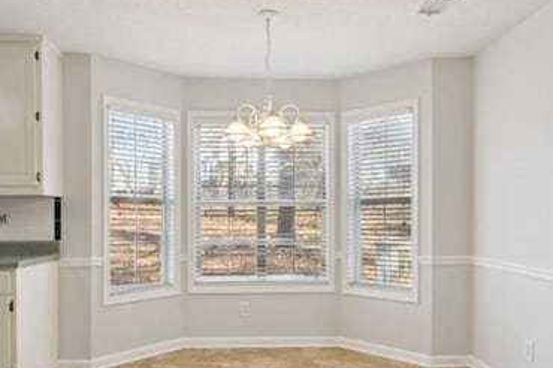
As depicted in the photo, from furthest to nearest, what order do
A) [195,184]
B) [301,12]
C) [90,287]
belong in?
1. [195,184]
2. [90,287]
3. [301,12]

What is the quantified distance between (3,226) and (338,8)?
2.98 metres

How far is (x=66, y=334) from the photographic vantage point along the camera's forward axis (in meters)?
4.40

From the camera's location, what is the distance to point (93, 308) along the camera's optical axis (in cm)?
444

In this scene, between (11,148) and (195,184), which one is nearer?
(11,148)

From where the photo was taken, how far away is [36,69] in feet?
13.5

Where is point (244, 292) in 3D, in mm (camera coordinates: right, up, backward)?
(-302, -1017, -5187)

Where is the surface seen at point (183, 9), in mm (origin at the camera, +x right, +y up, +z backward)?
(-585, 1081, -3596)

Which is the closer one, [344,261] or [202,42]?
[202,42]

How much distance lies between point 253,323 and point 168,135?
75.2 inches

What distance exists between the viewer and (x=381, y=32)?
4.04 meters

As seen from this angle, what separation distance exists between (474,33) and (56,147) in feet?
10.6

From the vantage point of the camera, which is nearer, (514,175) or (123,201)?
(514,175)

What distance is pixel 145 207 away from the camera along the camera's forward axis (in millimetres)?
4925

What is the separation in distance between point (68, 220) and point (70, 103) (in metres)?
0.93

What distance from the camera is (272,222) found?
17.4 feet

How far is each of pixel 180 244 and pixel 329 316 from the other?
1556 mm

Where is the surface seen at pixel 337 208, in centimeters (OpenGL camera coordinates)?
(57, -24, -529)

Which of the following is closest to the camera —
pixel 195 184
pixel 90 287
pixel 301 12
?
pixel 301 12

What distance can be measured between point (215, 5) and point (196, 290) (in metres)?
2.68

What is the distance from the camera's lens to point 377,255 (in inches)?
198

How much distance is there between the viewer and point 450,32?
4.05 metres

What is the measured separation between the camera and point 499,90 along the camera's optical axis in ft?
13.7
